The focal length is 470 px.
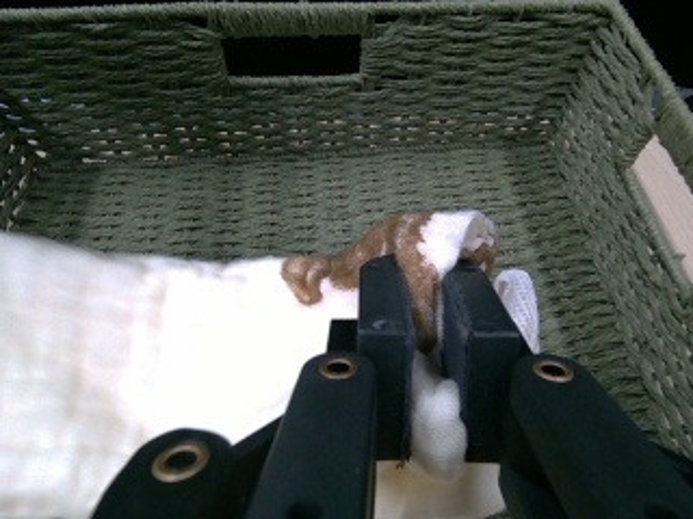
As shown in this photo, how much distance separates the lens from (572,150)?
1.053ft

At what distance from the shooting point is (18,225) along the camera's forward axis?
0.31m

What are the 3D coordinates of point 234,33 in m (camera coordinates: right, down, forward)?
(-0.062, -0.126, 0.264)

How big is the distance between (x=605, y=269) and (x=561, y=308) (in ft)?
0.12

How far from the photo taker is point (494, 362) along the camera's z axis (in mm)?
72

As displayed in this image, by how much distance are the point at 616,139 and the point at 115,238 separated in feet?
1.04

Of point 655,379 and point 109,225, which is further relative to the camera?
point 109,225

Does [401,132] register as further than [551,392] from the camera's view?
Yes

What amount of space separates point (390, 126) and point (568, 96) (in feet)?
0.41

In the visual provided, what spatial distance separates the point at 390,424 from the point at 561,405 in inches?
1.08

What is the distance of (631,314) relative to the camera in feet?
0.87

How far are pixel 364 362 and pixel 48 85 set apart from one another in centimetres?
29.8

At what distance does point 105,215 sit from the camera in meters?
0.32

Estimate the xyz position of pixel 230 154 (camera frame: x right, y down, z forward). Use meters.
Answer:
(-0.083, -0.076, 0.345)

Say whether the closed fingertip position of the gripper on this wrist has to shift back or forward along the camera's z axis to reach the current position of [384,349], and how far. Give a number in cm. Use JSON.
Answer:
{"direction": "back", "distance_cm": 3.8}

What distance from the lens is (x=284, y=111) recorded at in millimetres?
315

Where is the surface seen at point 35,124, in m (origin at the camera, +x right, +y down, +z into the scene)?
(-0.196, -0.085, 0.305)

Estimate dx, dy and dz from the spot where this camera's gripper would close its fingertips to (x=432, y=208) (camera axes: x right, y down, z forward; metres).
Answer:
(0.045, -0.042, 0.214)

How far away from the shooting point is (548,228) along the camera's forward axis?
31.9 centimetres

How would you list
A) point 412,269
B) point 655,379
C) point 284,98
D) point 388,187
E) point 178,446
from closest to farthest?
point 178,446
point 412,269
point 655,379
point 284,98
point 388,187

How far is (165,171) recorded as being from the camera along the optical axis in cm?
33.9

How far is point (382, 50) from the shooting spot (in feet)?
0.93

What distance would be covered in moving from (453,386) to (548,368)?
17 mm

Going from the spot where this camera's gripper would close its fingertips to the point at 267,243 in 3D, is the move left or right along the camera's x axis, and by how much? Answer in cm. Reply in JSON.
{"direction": "left", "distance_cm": 6.5}

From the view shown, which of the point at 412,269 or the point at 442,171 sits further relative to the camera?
the point at 442,171

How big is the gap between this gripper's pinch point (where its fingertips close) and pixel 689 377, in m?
0.20

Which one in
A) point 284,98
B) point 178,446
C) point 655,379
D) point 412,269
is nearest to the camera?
point 178,446
